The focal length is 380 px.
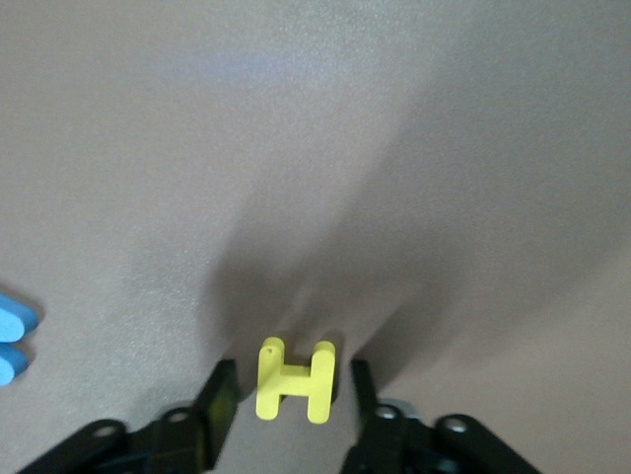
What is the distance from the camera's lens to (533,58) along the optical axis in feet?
0.436

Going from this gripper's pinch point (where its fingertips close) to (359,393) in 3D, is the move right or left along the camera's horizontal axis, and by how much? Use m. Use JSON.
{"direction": "right", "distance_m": 0.025}

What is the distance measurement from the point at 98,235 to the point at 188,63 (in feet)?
0.238

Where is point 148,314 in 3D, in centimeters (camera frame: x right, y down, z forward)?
(-6.7, 3.0, 15.1)

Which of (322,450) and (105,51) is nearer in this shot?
(105,51)

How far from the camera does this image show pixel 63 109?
136mm

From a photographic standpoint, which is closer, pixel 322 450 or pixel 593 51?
pixel 593 51

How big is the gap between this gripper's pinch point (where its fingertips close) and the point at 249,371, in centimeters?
1.9

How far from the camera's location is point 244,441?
16.2 centimetres

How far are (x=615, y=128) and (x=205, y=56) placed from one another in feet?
0.491

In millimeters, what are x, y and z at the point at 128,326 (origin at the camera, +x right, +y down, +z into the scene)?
(-76, 35, 152)

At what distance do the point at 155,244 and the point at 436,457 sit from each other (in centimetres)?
11.8

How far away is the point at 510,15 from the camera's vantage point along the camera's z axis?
0.130m

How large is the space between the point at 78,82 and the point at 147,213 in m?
0.051

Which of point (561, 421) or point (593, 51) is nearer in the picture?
point (593, 51)

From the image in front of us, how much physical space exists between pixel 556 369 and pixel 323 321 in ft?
0.322

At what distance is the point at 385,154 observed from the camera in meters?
0.139

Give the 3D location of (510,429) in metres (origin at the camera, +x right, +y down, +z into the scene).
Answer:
(0.082, 0.081, 0.161)

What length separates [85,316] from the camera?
0.497ft

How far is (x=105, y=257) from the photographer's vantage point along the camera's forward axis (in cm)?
14.7

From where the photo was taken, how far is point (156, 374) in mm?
156

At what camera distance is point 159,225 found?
144mm

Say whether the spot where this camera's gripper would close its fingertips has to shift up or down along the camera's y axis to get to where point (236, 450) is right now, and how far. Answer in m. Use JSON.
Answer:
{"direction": "down", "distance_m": 0.032}

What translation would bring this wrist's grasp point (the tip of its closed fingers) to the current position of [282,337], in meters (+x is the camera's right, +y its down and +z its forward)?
(-0.003, -0.020, -0.011)

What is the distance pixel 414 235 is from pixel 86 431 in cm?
12.2
